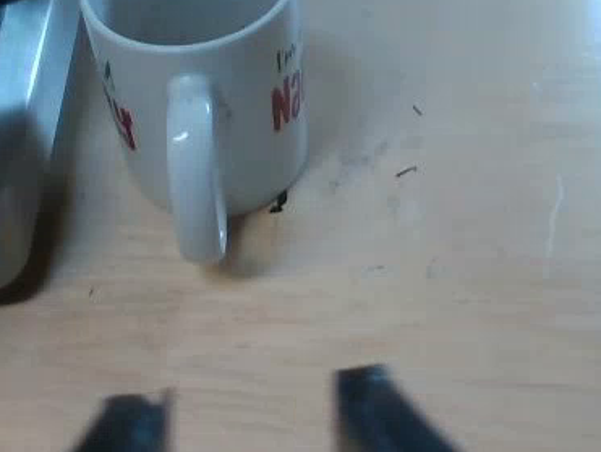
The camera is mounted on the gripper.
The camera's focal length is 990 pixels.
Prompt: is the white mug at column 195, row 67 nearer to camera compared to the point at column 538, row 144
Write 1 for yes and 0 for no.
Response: 1

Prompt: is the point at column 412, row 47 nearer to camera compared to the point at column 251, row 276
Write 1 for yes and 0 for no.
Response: 0

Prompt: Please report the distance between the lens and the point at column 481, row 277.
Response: 39.4 centimeters.

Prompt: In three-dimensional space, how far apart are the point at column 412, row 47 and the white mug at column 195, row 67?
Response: 16.0 centimeters.

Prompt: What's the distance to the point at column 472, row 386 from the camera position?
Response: 36.4 centimeters.

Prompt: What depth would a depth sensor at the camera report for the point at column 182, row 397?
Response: 36.5 centimeters.

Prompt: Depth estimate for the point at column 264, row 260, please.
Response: 40.3 centimeters.

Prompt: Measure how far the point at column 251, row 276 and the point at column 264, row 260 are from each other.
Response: 1.0 centimeters.

